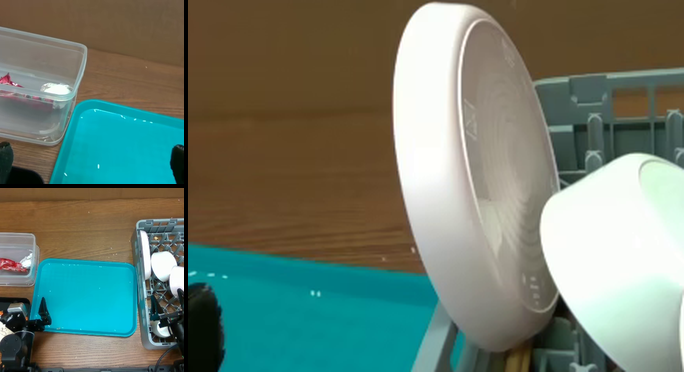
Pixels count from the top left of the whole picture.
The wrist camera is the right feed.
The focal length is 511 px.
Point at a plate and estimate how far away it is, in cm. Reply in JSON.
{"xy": [466, 174], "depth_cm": 19.6}
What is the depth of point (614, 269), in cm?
20.7
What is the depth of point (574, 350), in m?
0.28
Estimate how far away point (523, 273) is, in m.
0.23
